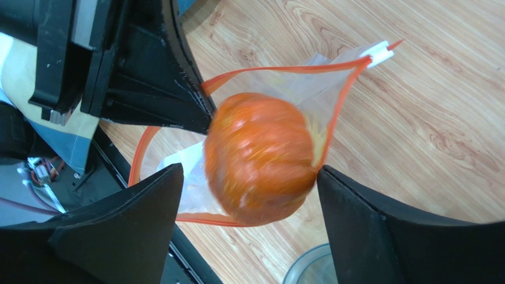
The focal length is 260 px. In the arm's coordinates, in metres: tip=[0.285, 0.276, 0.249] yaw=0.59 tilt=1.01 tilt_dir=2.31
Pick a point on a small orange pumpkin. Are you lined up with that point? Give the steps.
Small orange pumpkin: at (258, 149)
Spot straight below the gripper: (248, 170)
Offset right in the picture ≈ 0.009 m
Offset up in the picture ≈ 0.011 m
Picture right, in the arm's axes = (cos(yaw), sin(yaw)) = (cos(0.59), sin(0.59)) = (0.831, 0.556)
Picture up, in the arm's axes = (-sin(yaw), cos(yaw)) = (-0.556, 0.831)
Move = offset right × picture right + offset up × picture up = 0.009 × (0.831, 0.556) + 0.011 × (-0.556, 0.831) = (0.001, 0.014) m
Goal = tip + move = (0.285, 0.276) + (0.001, 0.014) = (0.286, 0.290) m
Length of the move = √(0.001² + 0.014²) = 0.014 m
Lined up (within 0.02 m)? 0.014 < 0.02, so yes
